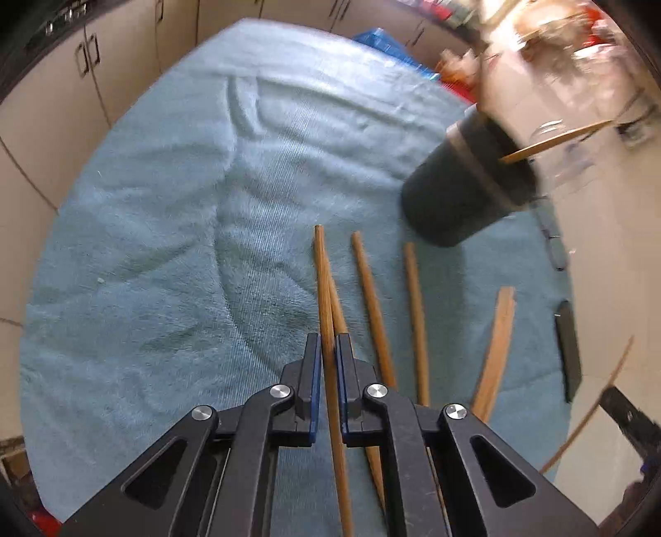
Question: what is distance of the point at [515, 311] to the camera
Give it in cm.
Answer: Somewhere near 22.6 cm.

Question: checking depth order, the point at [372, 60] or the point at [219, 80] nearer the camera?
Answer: That would be the point at [219, 80].

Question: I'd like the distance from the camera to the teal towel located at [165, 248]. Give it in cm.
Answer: 13.7 cm.

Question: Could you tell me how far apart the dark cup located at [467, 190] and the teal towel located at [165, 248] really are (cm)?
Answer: roughly 19.6 cm

